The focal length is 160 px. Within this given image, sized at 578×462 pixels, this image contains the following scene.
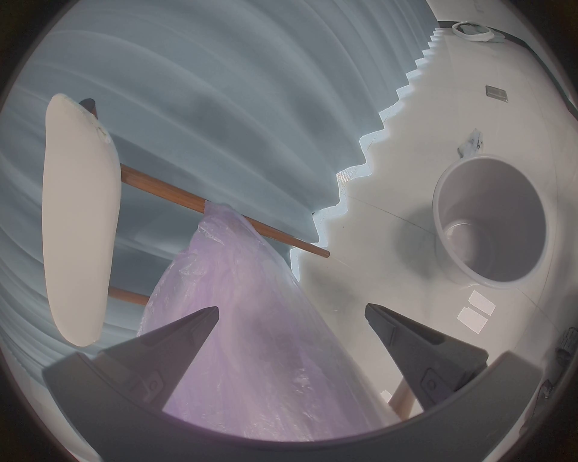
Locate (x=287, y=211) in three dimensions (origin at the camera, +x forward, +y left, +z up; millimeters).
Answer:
(551, 5, 70)

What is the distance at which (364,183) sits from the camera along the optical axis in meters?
0.611

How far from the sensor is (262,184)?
1.636ft

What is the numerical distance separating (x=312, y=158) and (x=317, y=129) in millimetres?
109

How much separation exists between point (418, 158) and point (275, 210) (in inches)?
22.94

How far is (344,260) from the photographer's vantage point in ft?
1.855

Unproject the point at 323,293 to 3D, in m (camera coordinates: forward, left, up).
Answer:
(0.575, -0.136, -0.242)

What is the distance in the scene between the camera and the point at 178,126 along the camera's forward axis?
308 millimetres

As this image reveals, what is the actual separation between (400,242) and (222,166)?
58.4 centimetres

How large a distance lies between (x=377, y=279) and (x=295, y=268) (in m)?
0.366

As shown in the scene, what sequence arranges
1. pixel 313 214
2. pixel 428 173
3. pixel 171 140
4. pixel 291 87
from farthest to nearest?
pixel 313 214
pixel 428 173
pixel 291 87
pixel 171 140

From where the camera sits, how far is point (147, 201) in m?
0.308

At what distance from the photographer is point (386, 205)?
512 mm

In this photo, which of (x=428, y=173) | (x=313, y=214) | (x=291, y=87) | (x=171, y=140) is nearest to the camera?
(x=171, y=140)

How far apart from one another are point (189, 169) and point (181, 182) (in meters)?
0.035

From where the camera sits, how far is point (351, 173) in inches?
26.31

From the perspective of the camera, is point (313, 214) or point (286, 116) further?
point (313, 214)

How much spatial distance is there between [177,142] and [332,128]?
47.6 centimetres

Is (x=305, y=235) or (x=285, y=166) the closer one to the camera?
(x=285, y=166)

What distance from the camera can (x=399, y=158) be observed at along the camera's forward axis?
0.515m

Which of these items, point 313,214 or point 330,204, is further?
point 313,214

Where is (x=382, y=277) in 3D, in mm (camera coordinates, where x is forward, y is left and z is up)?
(444, -302, -148)

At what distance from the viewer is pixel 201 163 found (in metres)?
0.340
